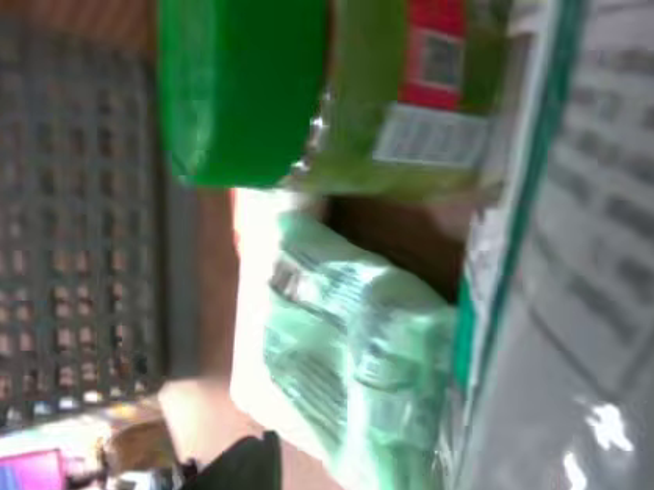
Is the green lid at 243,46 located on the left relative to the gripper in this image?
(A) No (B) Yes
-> B
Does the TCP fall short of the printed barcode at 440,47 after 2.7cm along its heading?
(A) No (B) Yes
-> B
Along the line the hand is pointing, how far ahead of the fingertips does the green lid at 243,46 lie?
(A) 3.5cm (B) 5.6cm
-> A
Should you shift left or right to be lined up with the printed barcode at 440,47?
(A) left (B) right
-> B
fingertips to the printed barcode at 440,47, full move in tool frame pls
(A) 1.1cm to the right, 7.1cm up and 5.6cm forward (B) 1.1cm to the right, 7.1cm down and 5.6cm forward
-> A
